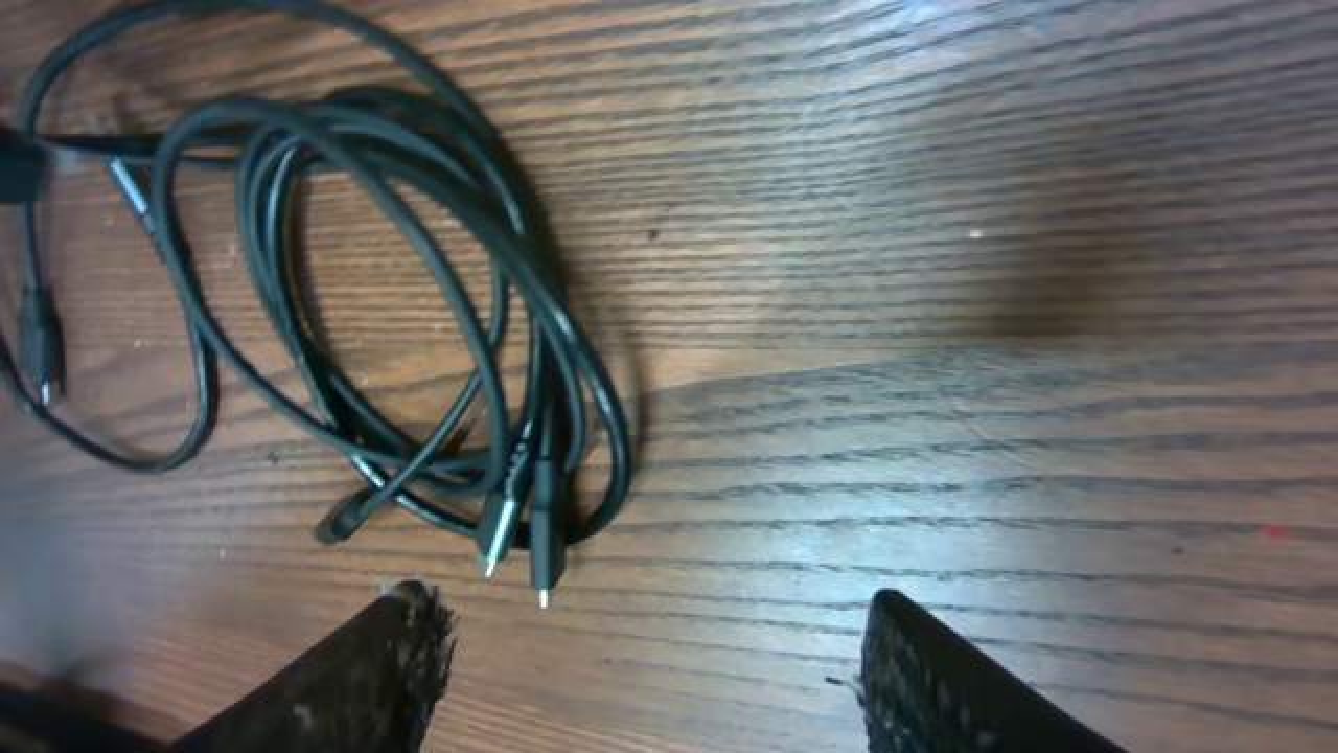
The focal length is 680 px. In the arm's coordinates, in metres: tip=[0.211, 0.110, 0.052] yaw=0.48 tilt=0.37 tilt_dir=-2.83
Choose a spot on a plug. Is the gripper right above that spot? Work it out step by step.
Plug: pixel (38, 321)
Spot straight below the gripper: (766, 435)
Offset right in the picture ~ -0.261 m
Offset up in the picture ~ -0.002 m
Picture right, in the arm's axes = (cos(yaw), sin(yaw)) = (cos(0.48), sin(0.48)) = (0.887, 0.462)
Picture up, in the arm's axes = (-sin(yaw), cos(yaw)) = (-0.462, 0.887)
Move = offset right * picture right + offset up * picture up = -0.261 * (0.887, 0.462) + (-0.002) * (-0.462, 0.887) = (-0.231, -0.122) m
Goal = tip + move = (0.211, 0.110) + (-0.231, -0.122) = (-0.020, -0.012) m
Length of the move = sqrt((-0.231)**2 + (-0.122)**2) = 0.261 m
Lined up (within 0.02 m)? 0.261 >= 0.02, so no
